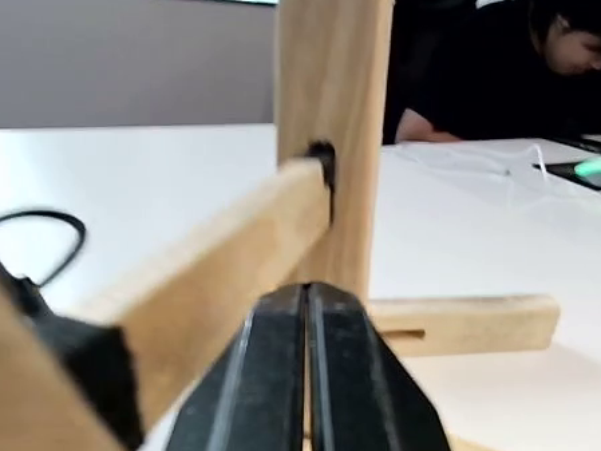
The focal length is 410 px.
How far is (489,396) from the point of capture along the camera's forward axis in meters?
0.224

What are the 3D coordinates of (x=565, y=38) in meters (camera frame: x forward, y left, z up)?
(0.882, -0.534, 0.373)

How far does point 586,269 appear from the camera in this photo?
0.384 meters

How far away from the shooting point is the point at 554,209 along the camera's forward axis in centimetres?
52.7

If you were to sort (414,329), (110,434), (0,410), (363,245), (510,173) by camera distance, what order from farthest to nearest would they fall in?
(510,173), (414,329), (363,245), (110,434), (0,410)

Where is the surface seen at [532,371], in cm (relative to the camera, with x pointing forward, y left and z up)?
(24.8, -14.6, -9.2)

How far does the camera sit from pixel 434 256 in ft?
1.260

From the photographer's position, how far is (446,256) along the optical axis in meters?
0.386

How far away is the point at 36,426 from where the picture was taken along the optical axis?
5.0 cm

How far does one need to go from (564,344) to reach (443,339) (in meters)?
0.098

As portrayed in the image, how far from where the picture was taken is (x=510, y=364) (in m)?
0.252

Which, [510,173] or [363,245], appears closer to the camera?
[363,245]

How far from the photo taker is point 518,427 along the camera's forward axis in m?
0.204

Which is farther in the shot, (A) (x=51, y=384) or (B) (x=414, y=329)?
(B) (x=414, y=329)

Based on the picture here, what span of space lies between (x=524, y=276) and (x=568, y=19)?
749 mm

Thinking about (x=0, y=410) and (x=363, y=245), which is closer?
(x=0, y=410)

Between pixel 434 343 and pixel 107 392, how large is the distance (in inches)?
8.64

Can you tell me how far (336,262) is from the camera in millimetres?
154

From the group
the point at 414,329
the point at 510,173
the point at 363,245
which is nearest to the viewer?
the point at 363,245

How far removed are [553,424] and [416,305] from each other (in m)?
0.094

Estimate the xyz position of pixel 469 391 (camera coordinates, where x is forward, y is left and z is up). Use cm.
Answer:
(22.7, -9.8, -9.7)

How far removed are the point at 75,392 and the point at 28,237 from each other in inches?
13.78
